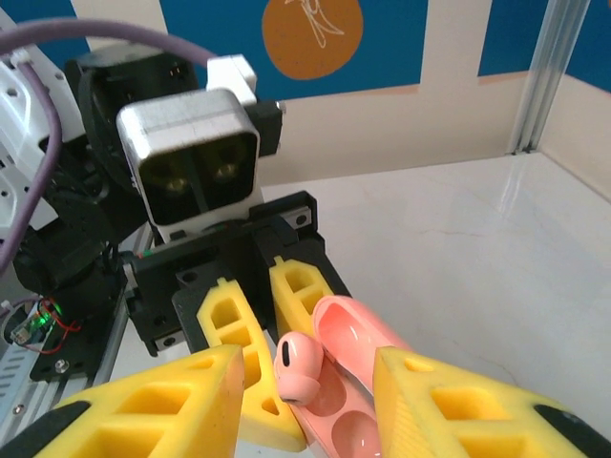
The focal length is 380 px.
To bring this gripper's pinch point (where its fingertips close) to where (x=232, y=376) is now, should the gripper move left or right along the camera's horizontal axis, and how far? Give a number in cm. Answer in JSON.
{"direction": "left", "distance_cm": 1.7}

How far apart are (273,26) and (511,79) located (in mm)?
448

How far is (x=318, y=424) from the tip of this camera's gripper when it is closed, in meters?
0.031

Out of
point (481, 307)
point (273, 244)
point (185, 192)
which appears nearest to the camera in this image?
point (185, 192)

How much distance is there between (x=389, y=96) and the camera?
681 millimetres

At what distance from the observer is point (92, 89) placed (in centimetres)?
18.9

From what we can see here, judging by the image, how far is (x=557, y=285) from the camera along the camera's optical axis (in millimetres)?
448

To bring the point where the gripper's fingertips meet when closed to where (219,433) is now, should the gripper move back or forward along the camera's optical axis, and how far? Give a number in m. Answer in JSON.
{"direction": "back", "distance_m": 0.023}

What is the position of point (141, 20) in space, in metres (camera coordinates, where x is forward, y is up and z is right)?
(0.558, 0.312, -0.242)

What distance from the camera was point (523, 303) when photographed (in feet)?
1.416

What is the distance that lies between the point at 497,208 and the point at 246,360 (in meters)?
0.554

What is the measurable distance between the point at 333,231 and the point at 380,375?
48.0cm

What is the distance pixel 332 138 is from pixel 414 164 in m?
0.190

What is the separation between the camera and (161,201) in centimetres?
13.5

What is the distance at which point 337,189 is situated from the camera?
2.145 feet

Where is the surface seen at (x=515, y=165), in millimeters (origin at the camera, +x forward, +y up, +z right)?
(671, 112, 384)

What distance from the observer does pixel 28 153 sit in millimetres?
249

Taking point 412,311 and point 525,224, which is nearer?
point 412,311

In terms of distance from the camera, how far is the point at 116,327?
45.3cm

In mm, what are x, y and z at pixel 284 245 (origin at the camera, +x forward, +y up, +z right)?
(162, -8, -8)

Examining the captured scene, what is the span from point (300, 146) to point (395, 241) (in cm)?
28.8

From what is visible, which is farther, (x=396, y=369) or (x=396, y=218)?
(x=396, y=218)

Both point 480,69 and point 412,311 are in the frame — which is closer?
point 412,311

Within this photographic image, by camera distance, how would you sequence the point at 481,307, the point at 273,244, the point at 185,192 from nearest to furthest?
1. the point at 185,192
2. the point at 273,244
3. the point at 481,307

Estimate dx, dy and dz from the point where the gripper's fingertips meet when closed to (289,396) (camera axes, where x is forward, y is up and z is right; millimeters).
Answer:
(15, -15, -5)

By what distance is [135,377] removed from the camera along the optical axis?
7.2cm

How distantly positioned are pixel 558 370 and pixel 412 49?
524mm
